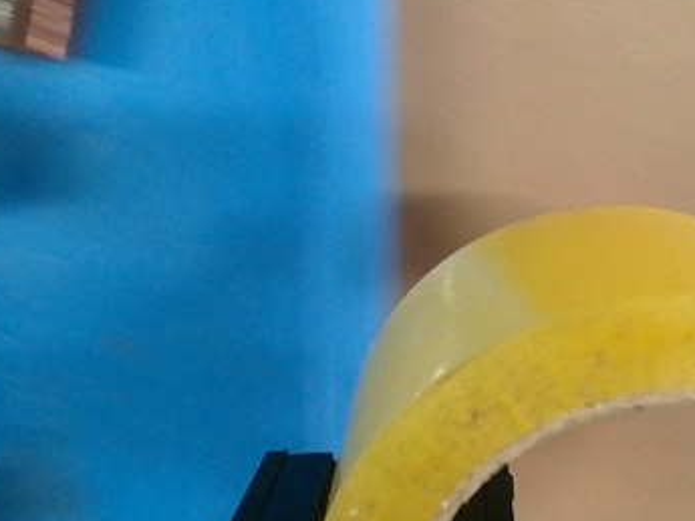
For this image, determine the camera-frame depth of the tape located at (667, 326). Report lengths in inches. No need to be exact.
4 in
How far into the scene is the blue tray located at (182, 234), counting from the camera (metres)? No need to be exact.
0.26 m
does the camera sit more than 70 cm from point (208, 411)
no
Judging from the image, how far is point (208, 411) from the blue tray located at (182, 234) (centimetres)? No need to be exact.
6 cm
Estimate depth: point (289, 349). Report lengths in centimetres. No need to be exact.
27 cm
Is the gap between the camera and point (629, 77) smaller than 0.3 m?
yes
